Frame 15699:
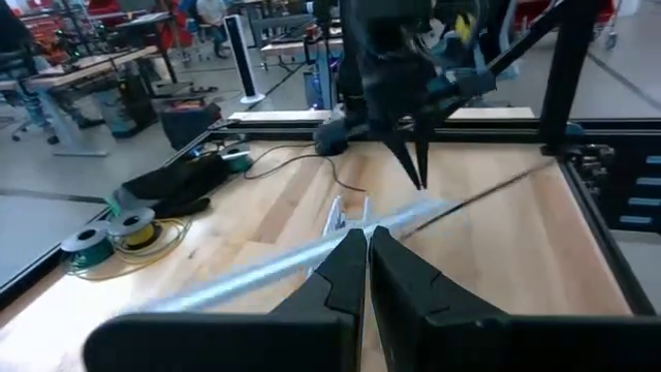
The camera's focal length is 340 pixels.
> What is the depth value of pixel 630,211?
That's 24.7 inches.
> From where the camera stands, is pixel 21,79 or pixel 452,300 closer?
Pixel 452,300, by the look of it.
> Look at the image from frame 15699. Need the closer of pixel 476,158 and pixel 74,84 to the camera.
That's pixel 476,158.
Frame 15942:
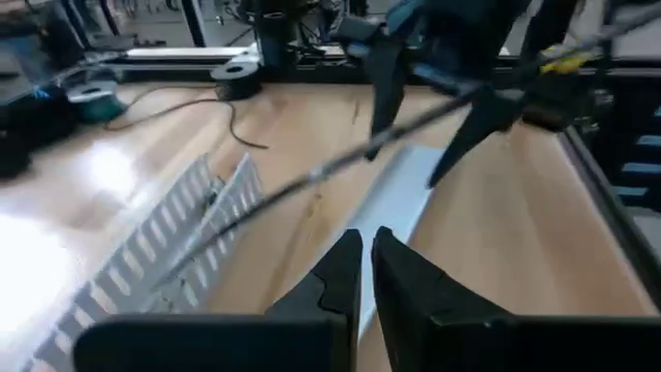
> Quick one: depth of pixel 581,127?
About 18.3 inches.
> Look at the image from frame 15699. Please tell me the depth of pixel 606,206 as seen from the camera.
It's roughly 25.2 inches from the lens.
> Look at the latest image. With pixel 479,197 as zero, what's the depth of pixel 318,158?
By about 2.4 inches.
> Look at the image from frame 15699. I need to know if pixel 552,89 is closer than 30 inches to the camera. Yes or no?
yes
